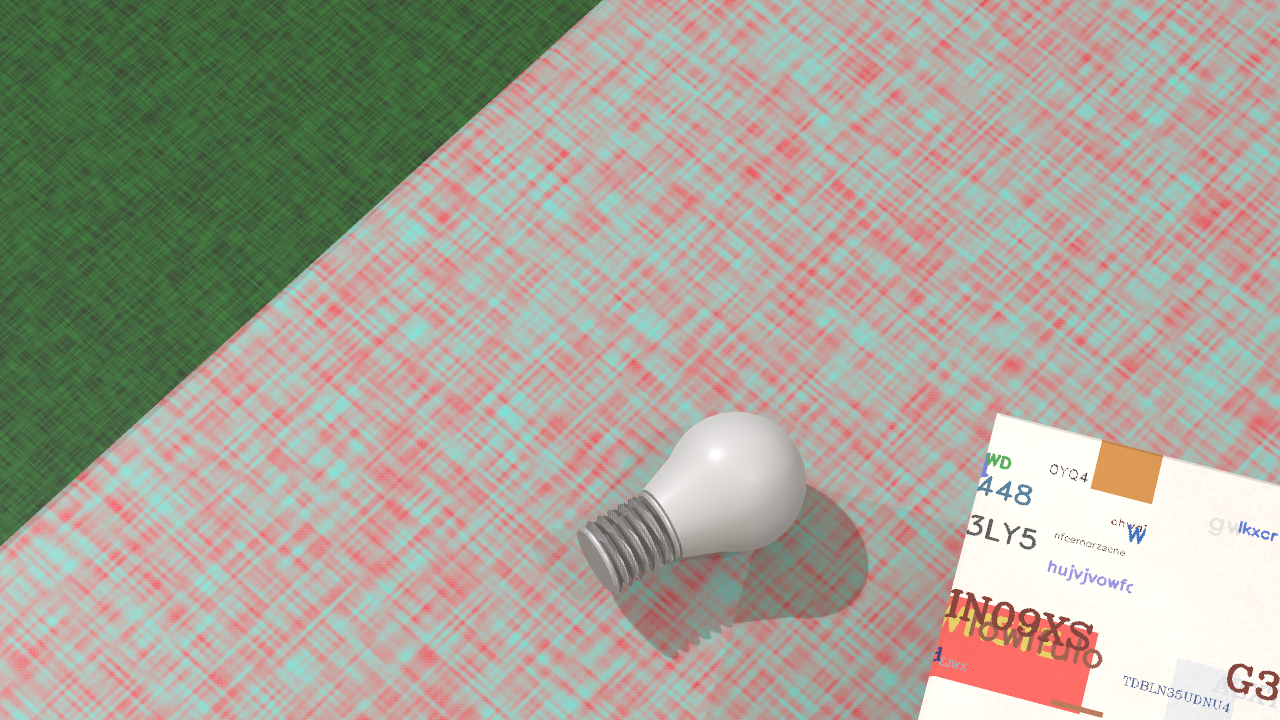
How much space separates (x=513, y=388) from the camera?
64.0 centimetres

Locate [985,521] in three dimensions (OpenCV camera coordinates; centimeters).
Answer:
(5.6, 2.6, 55.1)

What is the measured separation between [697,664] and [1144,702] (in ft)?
0.342

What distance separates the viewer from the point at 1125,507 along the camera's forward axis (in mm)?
552

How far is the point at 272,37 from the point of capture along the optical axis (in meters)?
1.623

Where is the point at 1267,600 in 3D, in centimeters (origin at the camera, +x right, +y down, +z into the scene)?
(10.0, 3.8, 54.5)

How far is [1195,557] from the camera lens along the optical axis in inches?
21.60

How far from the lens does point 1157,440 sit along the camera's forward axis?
63.7 centimetres

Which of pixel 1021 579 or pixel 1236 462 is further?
pixel 1236 462

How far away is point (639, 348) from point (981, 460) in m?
0.067

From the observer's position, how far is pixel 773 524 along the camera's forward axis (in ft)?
2.001

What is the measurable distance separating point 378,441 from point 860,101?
0.118 metres

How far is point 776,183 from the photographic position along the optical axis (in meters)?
0.660

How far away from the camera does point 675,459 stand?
61.2 centimetres

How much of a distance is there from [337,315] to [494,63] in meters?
0.982

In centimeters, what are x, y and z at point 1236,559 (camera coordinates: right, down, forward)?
(9.6, 3.2, 54.9)

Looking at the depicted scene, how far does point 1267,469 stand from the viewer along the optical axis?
2.083ft

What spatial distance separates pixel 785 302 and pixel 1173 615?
0.427 feet

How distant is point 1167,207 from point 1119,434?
5.0 cm

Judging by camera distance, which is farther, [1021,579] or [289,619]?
[289,619]
